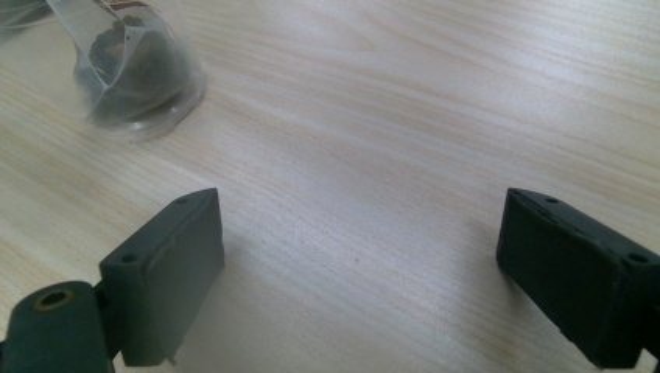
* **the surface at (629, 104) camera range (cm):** 13.5
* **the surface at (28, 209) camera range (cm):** 11.5
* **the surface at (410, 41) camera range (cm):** 15.3
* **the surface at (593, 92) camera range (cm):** 13.8
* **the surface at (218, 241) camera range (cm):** 9.0
